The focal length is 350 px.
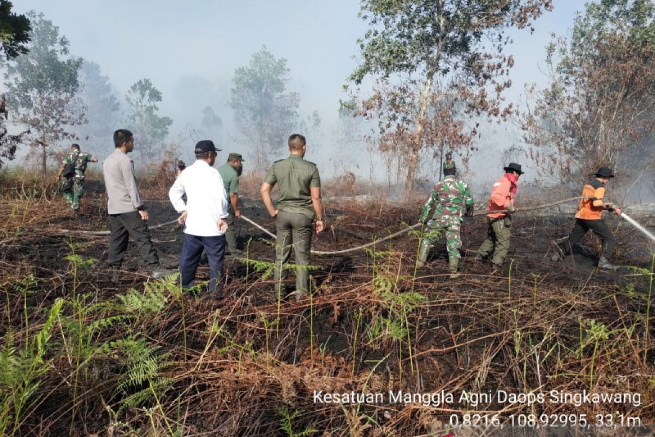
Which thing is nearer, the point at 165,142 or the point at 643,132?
the point at 643,132

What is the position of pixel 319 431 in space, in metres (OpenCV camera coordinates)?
(-0.05, 1.29, 2.14)

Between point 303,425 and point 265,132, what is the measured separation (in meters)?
55.4

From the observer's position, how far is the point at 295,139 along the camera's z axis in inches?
159

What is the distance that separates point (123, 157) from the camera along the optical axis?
4.48 metres

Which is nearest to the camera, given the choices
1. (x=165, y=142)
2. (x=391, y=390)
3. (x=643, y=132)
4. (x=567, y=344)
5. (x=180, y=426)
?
(x=180, y=426)

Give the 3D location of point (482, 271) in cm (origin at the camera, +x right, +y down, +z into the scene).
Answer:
(235, 81, 536)

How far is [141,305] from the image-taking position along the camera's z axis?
2.90m

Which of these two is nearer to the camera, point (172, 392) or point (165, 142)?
point (172, 392)

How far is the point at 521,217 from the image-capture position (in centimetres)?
1093

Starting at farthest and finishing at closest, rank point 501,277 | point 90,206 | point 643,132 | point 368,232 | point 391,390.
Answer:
point 643,132 → point 90,206 → point 368,232 → point 501,277 → point 391,390

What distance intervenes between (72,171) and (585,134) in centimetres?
1543

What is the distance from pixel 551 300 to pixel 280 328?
9.72ft

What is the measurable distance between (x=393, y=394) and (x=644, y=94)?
15849 mm

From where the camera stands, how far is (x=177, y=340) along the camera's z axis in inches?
120

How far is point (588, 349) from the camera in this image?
9.67 feet

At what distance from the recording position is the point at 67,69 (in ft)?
100

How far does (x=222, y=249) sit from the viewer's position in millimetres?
3771

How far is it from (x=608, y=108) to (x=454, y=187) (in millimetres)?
10599

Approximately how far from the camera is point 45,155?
58.7ft

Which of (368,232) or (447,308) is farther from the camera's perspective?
(368,232)

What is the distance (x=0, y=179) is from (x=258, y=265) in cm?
1212

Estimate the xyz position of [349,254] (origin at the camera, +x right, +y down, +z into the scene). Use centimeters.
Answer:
(39, 64, 627)
